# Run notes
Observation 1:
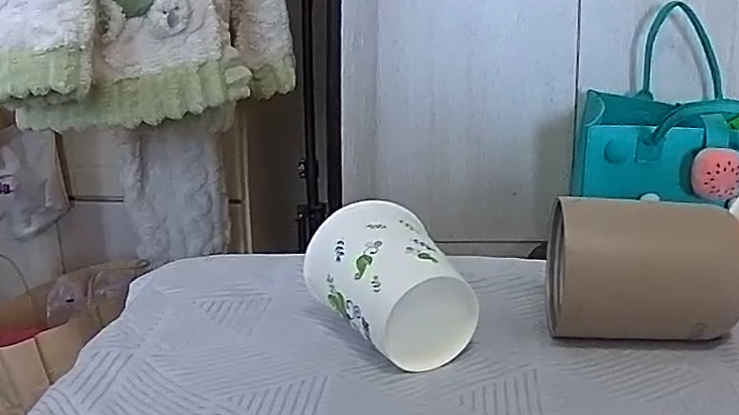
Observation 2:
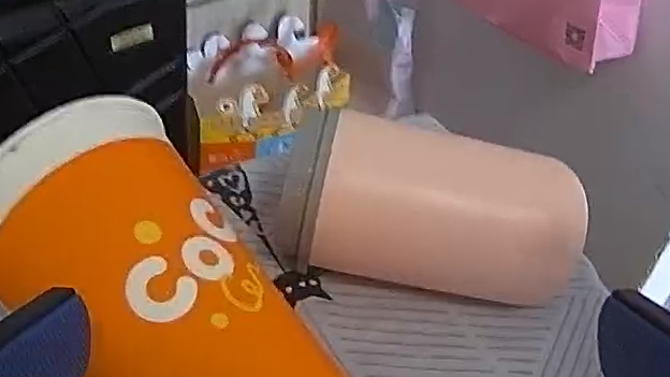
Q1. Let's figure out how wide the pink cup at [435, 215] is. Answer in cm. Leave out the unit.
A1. 6.3

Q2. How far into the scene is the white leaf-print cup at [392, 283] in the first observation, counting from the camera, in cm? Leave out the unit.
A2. 35.1

